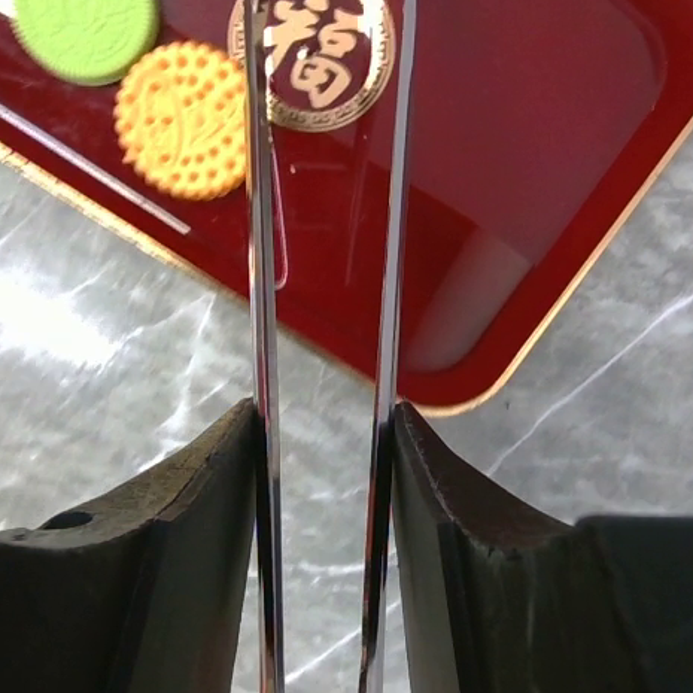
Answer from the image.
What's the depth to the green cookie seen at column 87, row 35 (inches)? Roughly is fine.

7

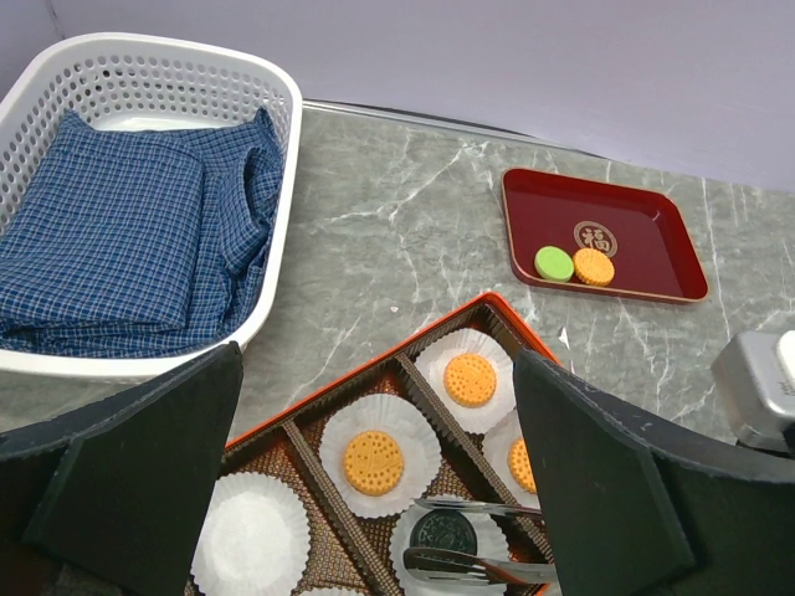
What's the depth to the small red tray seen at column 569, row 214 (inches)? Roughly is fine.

23

